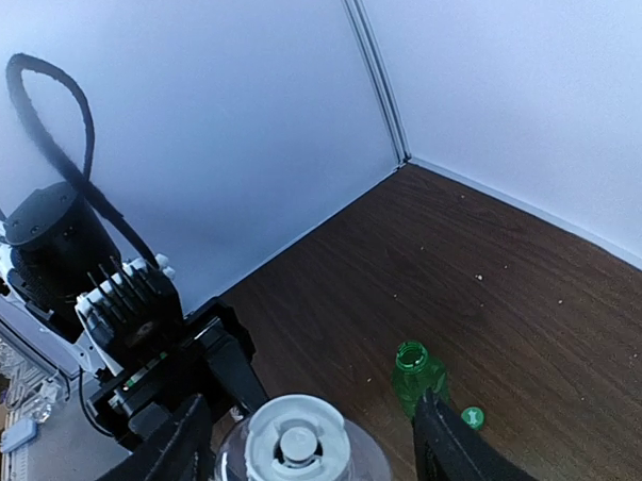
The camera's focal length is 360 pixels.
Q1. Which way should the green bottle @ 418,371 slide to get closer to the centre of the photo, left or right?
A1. left

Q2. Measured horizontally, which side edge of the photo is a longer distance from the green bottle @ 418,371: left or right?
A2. left

